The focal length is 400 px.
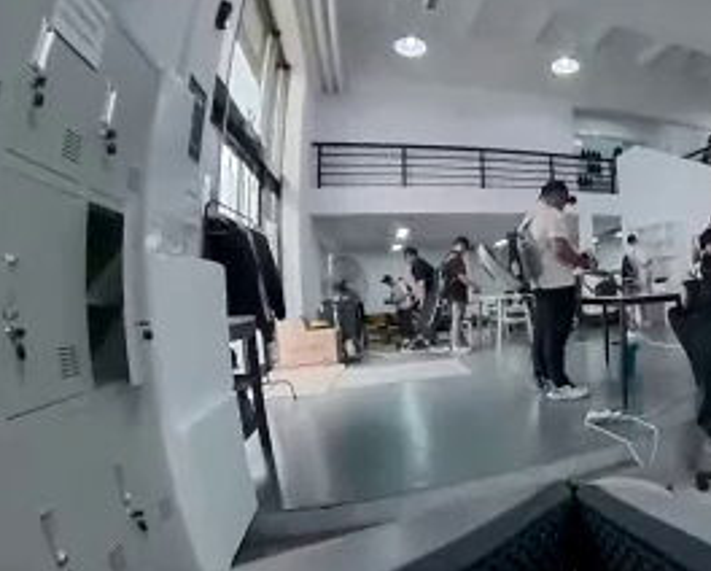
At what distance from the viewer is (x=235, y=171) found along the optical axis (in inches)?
168.02

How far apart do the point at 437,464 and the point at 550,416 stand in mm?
840

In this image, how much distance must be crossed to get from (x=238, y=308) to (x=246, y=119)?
228.4 cm

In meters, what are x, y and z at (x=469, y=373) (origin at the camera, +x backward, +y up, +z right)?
(-3.798, -0.851, 1.043)

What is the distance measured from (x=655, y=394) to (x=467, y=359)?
251.2cm

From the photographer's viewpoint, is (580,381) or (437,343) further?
(437,343)

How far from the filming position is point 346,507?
5.362 feet

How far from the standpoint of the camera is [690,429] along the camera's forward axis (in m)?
1.561

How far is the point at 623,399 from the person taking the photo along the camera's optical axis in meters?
1.986

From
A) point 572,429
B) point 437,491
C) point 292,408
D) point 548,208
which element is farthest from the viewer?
point 292,408

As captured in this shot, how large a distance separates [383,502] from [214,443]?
0.695 metres

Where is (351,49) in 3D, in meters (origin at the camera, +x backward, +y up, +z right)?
(-6.002, 3.497, -0.296)

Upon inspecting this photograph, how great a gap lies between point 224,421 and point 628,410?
207.2cm

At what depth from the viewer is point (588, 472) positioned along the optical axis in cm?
153.9

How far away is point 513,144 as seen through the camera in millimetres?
5934

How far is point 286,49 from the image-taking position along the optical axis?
561.8 centimetres

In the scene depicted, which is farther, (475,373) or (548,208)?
(475,373)

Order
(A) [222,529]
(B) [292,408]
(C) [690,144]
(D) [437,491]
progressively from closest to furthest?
(A) [222,529] → (D) [437,491] → (B) [292,408] → (C) [690,144]

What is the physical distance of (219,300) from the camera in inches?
67.80

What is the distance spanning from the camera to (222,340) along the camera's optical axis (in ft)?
5.569

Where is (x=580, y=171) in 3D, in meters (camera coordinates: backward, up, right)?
(-5.728, 1.936, 3.449)

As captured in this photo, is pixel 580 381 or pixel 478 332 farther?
pixel 478 332

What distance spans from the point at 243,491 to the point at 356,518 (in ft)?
1.485
